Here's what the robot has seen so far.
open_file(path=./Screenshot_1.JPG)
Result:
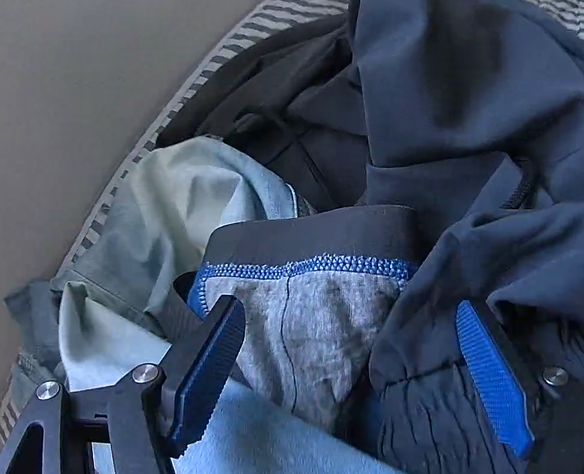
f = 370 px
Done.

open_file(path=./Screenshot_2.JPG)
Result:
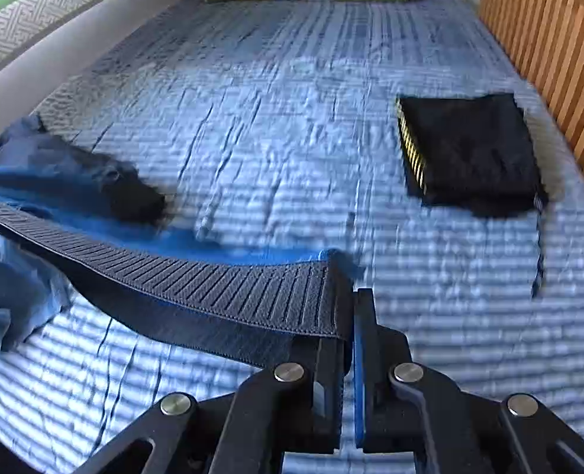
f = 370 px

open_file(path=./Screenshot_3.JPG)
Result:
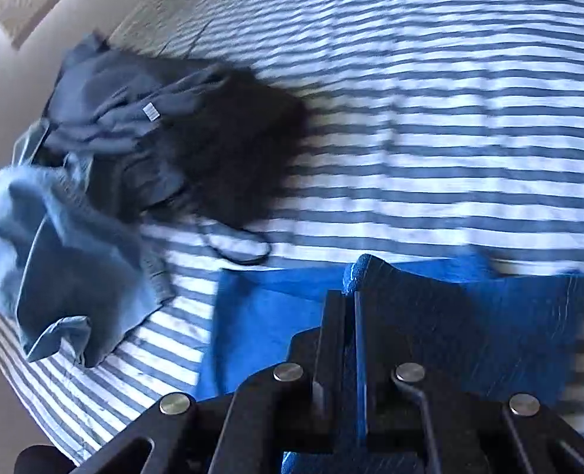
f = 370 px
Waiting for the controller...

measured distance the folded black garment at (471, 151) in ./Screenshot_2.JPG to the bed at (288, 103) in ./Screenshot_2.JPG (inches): 13.6
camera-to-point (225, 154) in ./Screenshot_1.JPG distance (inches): 8.0
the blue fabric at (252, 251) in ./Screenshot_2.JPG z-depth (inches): 17.7
